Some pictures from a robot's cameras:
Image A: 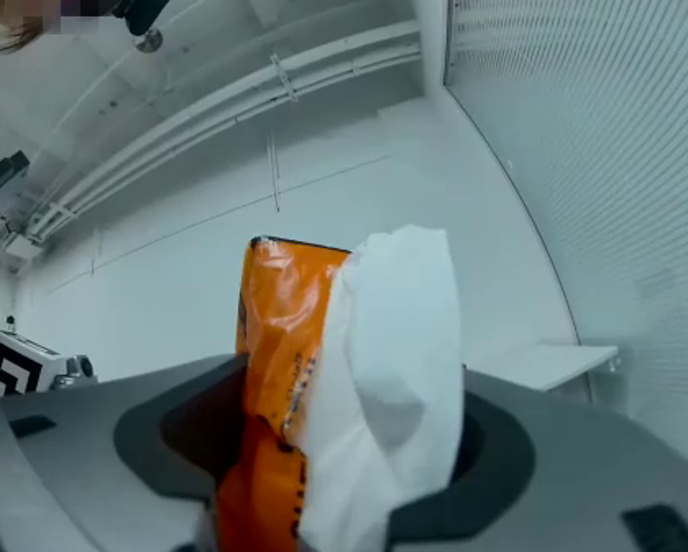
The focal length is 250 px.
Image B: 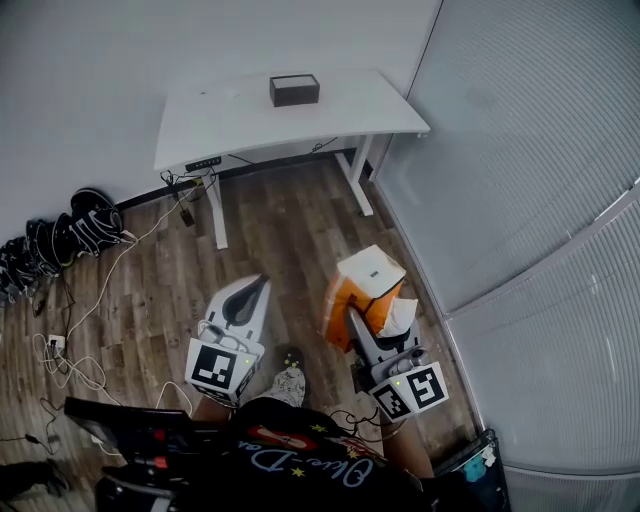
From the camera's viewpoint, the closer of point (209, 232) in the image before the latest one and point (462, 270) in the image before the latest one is point (462, 270) in the image before the latest one.
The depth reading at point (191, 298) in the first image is 1.94 m.
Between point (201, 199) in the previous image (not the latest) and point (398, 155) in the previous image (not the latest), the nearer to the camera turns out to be point (398, 155) in the previous image (not the latest).
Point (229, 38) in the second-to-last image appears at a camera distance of 1.81 m.
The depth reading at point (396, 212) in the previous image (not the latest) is 1.74 m.
